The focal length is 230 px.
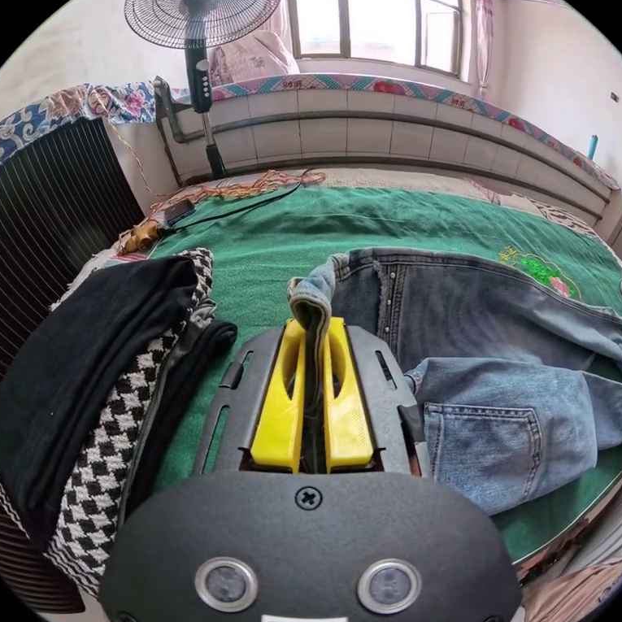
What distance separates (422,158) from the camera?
1.670 m

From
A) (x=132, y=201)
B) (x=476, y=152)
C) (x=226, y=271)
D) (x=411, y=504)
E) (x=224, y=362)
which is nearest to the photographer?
(x=411, y=504)

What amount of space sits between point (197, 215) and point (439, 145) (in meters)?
2.064

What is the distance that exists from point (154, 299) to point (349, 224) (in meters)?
0.655

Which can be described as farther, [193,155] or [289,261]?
[193,155]

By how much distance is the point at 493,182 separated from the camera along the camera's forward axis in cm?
169.4

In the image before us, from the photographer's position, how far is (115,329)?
317 mm

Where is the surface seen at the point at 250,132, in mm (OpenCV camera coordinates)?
(-498, -1452, 1494)

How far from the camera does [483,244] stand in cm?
70.4

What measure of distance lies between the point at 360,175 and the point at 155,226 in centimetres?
103.3

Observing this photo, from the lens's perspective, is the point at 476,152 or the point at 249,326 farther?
the point at 476,152

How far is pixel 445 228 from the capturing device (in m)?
0.754

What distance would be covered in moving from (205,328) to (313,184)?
0.858 m

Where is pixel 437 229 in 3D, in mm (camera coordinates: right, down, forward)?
(473, -312, 756)

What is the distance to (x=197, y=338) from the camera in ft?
1.489

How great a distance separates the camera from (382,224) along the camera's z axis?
0.773m

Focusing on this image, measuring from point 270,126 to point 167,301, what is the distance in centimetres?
182.4

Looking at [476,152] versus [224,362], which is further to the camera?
[476,152]

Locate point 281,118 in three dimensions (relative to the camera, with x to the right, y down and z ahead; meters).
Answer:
(-0.237, -1.512, 1.420)

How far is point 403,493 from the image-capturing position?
0.145ft

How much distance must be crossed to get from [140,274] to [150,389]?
0.778 feet

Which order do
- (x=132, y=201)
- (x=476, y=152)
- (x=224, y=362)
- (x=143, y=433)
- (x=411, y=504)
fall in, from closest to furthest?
(x=411, y=504) < (x=143, y=433) < (x=224, y=362) < (x=132, y=201) < (x=476, y=152)

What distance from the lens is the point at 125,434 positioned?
0.829ft
